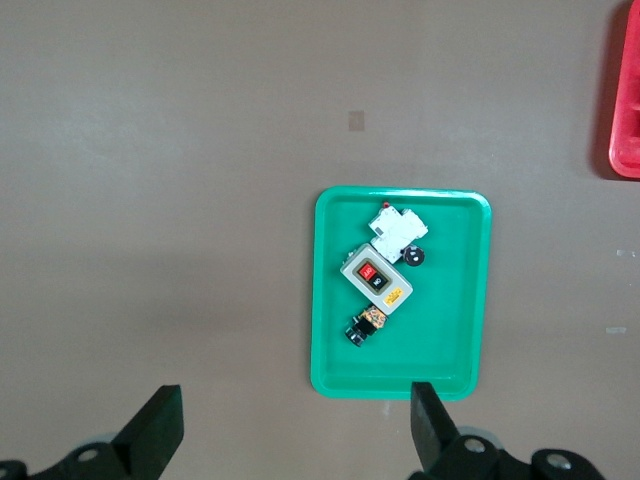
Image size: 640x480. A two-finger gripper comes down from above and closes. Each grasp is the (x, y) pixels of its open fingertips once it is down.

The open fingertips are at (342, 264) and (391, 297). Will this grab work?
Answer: No

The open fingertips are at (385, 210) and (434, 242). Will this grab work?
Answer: No

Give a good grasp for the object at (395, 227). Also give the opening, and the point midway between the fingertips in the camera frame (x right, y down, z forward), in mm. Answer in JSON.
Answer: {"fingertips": [[362, 237], [411, 269]], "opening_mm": 90, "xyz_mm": [97, 14, 586]}

